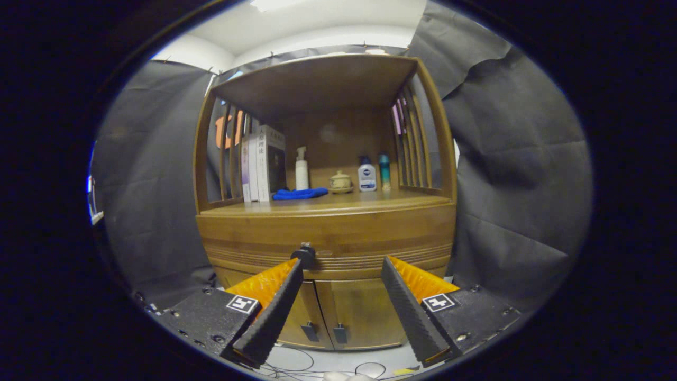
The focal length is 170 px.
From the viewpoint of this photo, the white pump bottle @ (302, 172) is 0.569 meters away.
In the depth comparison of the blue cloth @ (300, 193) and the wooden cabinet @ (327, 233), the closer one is the wooden cabinet.
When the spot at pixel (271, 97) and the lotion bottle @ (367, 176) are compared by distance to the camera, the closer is the spot at pixel (271, 97).
